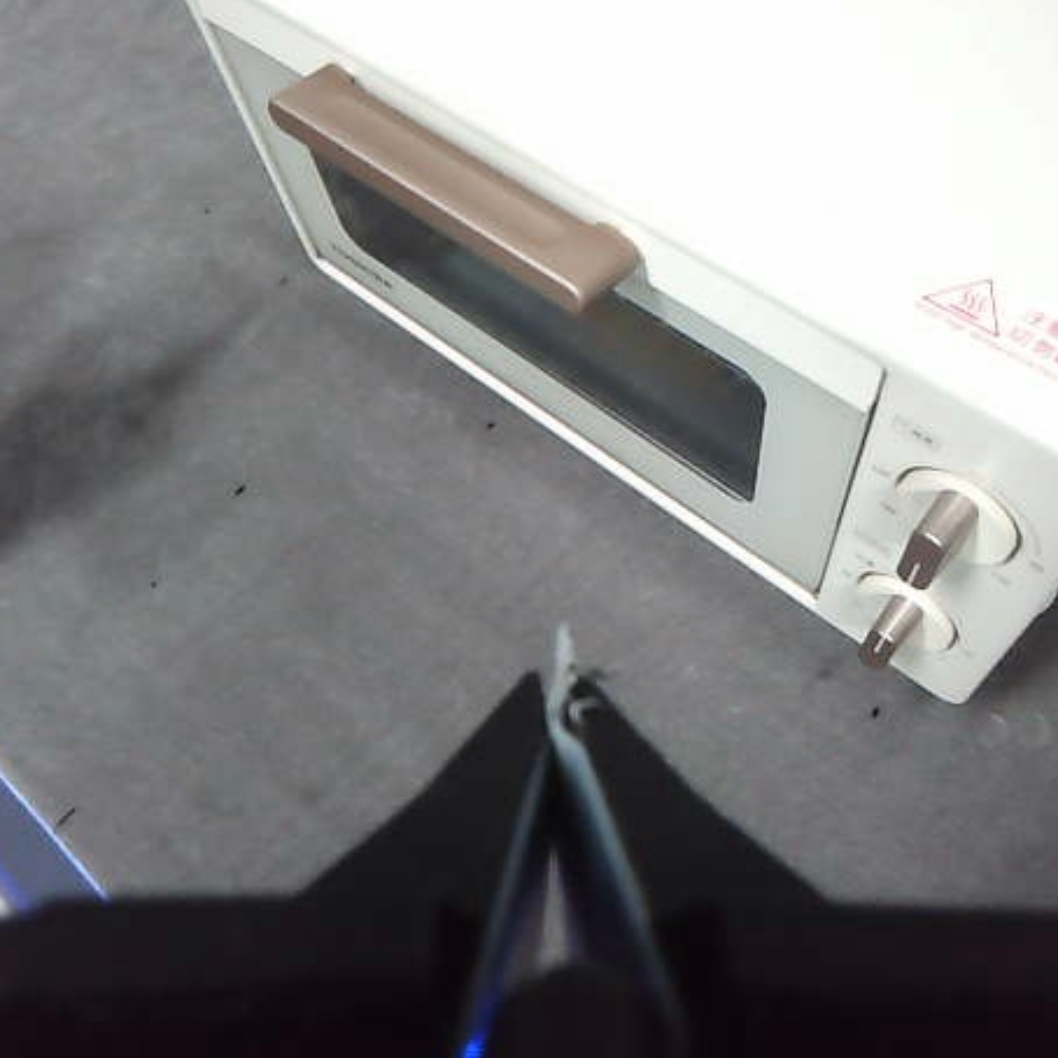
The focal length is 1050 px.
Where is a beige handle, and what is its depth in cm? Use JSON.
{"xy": [460, 194], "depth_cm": 31.3}
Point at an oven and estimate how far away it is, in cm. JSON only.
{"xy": [774, 150], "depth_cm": 29.6}
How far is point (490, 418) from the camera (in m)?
0.502
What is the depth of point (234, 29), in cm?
38.1
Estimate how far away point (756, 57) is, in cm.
31.3
